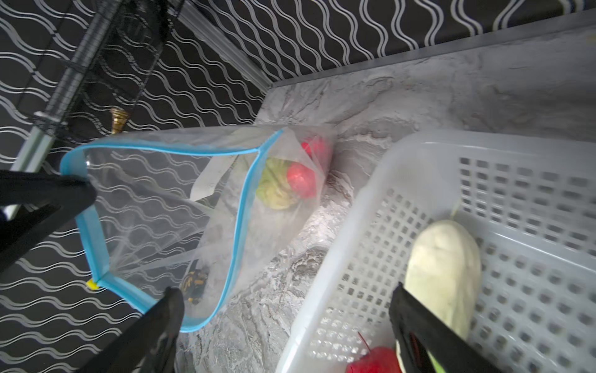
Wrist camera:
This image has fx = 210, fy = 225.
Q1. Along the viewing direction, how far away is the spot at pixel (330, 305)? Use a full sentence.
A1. The spot at pixel (330, 305) lies at roughly 18.7 cm from the camera.

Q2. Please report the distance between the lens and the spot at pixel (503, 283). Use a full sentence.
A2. Along the camera's viewing axis, the spot at pixel (503, 283) is 17.8 cm out.

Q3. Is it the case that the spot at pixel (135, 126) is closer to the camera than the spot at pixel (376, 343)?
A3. No

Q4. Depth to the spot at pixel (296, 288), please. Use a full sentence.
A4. The spot at pixel (296, 288) sits 33.1 cm from the camera.

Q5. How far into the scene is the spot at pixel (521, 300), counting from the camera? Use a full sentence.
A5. The distance between the lens and the spot at pixel (521, 300) is 16.9 cm.

